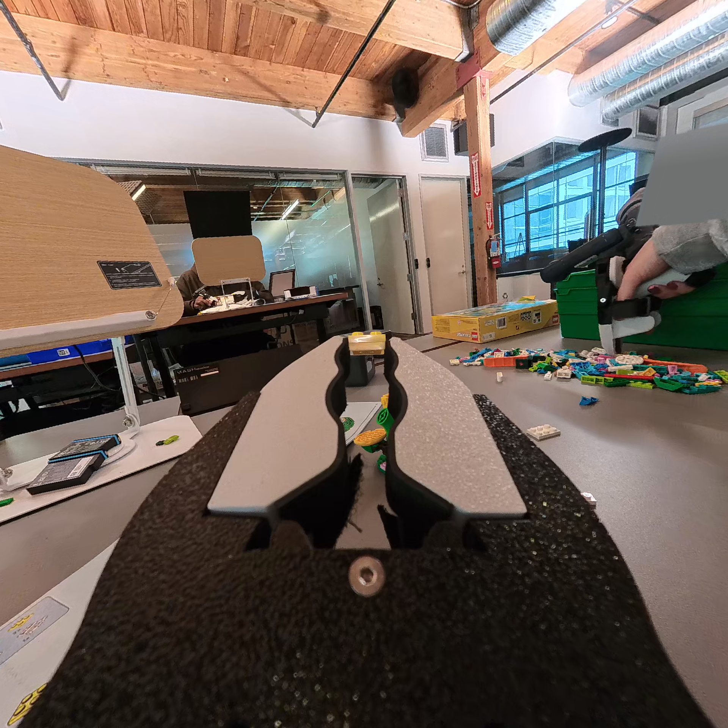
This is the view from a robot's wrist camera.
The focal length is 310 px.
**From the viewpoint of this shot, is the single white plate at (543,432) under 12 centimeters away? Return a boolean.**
False

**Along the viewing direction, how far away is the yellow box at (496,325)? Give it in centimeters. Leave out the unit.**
71.0

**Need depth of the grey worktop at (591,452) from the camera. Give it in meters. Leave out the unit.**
0.257

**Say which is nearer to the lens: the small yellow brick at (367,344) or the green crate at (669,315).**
small yellow brick

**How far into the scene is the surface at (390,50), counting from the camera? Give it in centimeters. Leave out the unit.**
343.4

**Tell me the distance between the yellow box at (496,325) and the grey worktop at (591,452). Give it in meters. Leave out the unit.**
0.496

